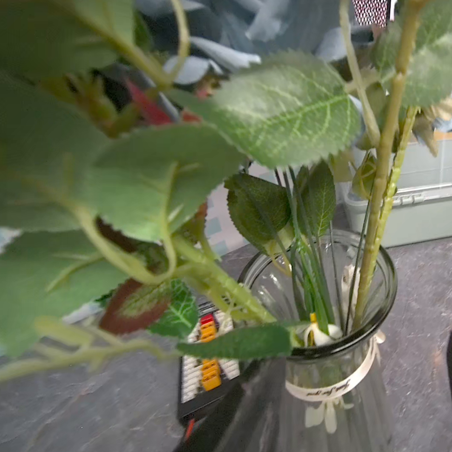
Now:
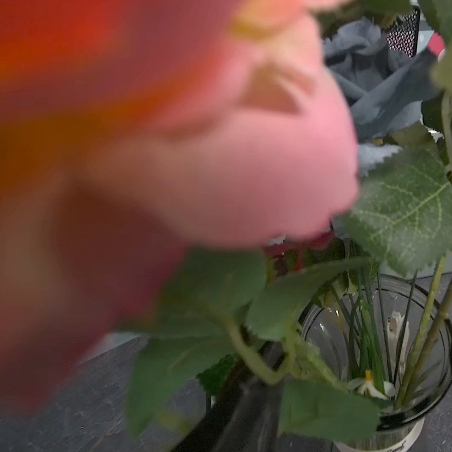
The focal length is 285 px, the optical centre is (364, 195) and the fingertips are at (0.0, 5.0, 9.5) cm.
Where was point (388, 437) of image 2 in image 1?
[330, 373]
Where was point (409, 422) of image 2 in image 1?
[341, 352]
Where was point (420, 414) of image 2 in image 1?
[354, 343]
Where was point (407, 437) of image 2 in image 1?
[353, 376]
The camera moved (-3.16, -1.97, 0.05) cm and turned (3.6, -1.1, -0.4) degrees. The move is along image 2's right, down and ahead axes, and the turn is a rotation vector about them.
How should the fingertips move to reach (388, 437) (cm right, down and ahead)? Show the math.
Same point in image 1: (330, 373)
Lens distortion: small
Corrected for the turn = (330, 373) rotated by (-3.6, 1.1, 0.4) degrees = (333, 398)
Disparity in x = 333 - 388 = -55 px
Pixels from centre = 333 - 364 = -31 px
Depth = (focal length · move right - pixels from centre · move ahead) / disparity = (285 · (-3.16) - (-31) · 0.05) / (-55) = (-900.6 - (-1.55)) / (-55) = -899.05 / (-55) = 16.3 cm
Right of the camera ≈ 1.4 cm
Down from the camera ≈ 13.0 cm
Offset = (right, down, depth) - fingertips = (1.4, 13.0, 16.3) - (0.0, 5.0, 9.5) = (1.4, 8.0, 6.8) cm
Between the fingers? no
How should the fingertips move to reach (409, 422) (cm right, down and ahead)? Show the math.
Same point in image 1: (341, 352)
Lens distortion: small
Corrected for the turn = (341, 352) rotated by (-3.6, 1.1, 0.4) degrees = (345, 376)
Disparity in x = 345 - 409 = -64 px
Pixels from centre = 345 - 364 = -19 px
Depth = (focal length · move right - pixels from centre · move ahead) / disparity = (285 · (-3.16) - (-19) · 0.05) / (-64) = (-900.6 - (-0.95)) / (-64) = -899.65 / (-64) = 14.1 cm
Right of the camera ≈ 2.2 cm
Down from the camera ≈ 10.5 cm
Offset = (right, down, depth) - fingertips = (2.2, 10.5, 14.1) - (0.0, 5.0, 9.5) = (2.2, 5.5, 4.6) cm
Between the fingers? no
